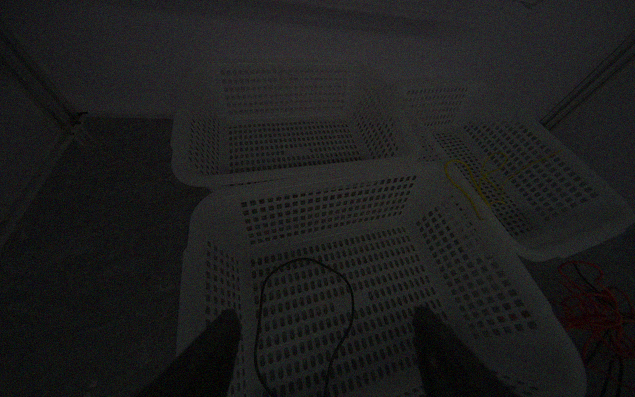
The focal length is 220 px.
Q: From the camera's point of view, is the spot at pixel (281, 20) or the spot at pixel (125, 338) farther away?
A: spot at pixel (281, 20)
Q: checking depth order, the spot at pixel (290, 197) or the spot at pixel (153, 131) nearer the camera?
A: spot at pixel (290, 197)
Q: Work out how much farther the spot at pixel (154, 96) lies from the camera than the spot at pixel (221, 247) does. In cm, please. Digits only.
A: 18.4
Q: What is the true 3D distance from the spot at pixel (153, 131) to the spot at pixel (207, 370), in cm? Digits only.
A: 49.1
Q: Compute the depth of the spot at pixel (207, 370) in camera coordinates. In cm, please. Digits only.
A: 7.2
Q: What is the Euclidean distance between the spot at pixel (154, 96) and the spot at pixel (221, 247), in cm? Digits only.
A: 37.5
